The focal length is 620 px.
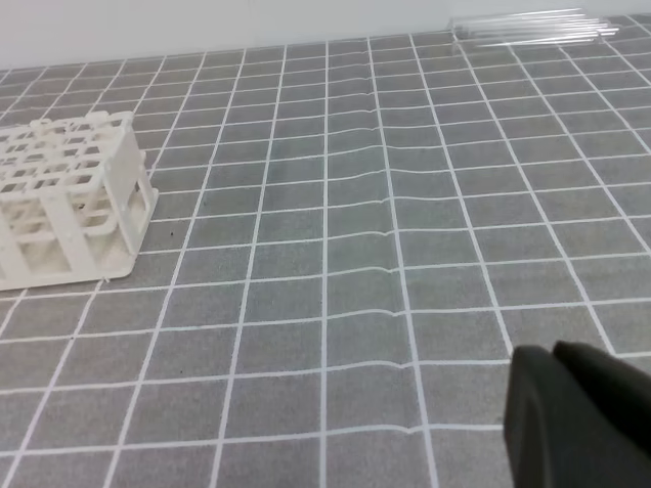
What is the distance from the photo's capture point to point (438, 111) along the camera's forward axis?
1.788ft

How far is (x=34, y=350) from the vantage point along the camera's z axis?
34.2 centimetres

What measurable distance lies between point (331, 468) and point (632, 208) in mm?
263

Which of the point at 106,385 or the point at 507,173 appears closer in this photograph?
the point at 106,385

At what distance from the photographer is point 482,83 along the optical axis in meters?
0.585

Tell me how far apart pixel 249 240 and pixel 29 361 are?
0.487 ft

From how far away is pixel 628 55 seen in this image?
60.4cm

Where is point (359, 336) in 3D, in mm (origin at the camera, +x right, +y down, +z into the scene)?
(18, 49, 327)

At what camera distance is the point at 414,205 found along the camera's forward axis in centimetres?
42.7

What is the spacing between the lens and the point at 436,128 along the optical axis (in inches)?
20.44

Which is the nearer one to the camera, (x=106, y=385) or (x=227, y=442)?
(x=227, y=442)

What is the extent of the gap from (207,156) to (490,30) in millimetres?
362

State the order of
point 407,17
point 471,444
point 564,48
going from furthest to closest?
point 407,17 → point 564,48 → point 471,444

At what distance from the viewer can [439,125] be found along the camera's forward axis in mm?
522

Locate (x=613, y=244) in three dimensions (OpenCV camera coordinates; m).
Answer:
(0.170, 0.000, 0.373)

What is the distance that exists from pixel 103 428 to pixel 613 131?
0.415m

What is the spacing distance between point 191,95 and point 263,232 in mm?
274

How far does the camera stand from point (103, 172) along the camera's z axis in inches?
14.51

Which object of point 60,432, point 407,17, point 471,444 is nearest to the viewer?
point 471,444

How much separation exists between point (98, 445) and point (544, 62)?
1.713 feet

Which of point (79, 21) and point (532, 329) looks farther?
point (79, 21)

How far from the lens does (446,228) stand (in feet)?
1.315

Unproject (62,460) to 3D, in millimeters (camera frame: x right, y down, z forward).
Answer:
(-119, 99, 280)
